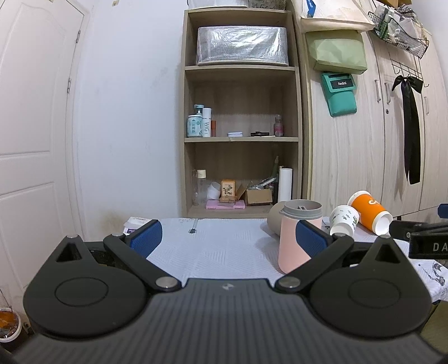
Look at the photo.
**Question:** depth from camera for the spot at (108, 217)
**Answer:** Around 119.3 cm.

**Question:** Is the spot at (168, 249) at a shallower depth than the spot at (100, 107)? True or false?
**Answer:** True.

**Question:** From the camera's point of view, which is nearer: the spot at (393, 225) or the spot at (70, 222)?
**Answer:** The spot at (393, 225).

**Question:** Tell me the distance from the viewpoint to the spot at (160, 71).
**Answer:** Around 108.0 cm.

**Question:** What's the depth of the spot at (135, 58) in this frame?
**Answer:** Around 106.3 cm.

